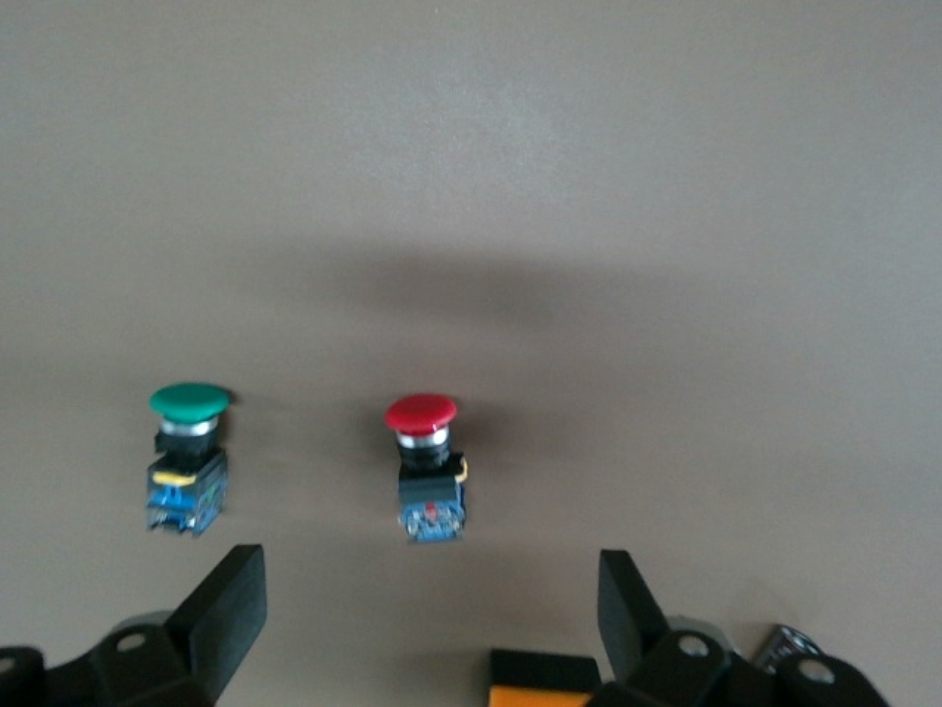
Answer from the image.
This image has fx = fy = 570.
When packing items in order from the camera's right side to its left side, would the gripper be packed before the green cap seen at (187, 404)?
Yes
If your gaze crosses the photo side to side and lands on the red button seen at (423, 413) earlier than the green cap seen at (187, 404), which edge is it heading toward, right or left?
Left
